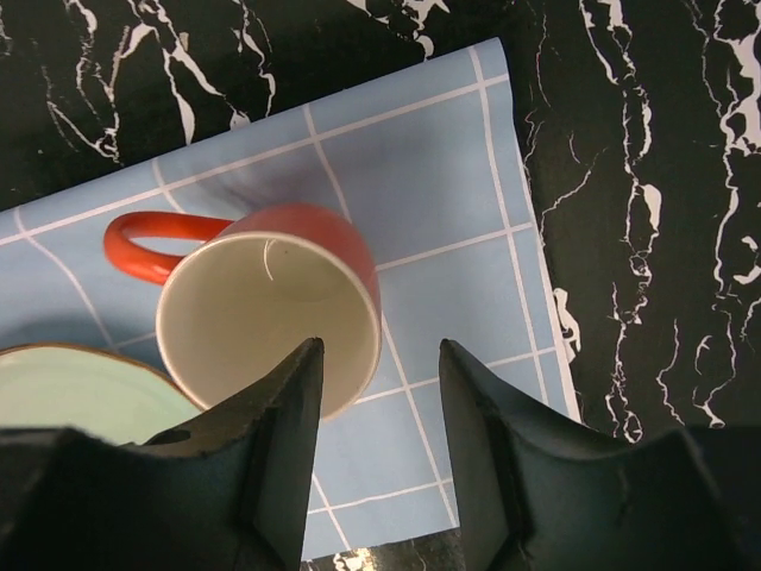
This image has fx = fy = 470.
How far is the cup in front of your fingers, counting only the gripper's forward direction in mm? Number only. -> 92
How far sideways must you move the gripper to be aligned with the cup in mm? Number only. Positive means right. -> -56
